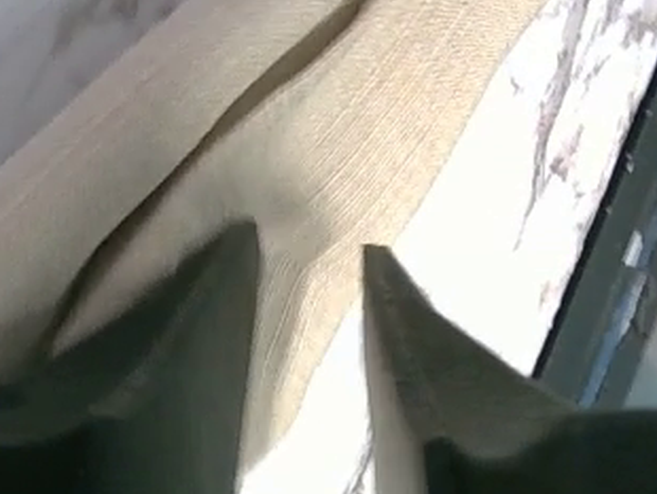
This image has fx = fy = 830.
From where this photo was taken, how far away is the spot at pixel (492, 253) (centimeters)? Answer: The spot at pixel (492, 253) sits about 26.5 cm away.
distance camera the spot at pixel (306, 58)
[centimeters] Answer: The camera is 15.1 cm from the spot at pixel (306, 58).
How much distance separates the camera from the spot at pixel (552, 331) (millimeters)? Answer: 340 mm.
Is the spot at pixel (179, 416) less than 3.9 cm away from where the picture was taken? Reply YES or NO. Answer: NO
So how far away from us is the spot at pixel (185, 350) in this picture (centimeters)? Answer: I'd estimate 10.0 cm.
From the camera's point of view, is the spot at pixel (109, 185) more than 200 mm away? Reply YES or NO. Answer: NO
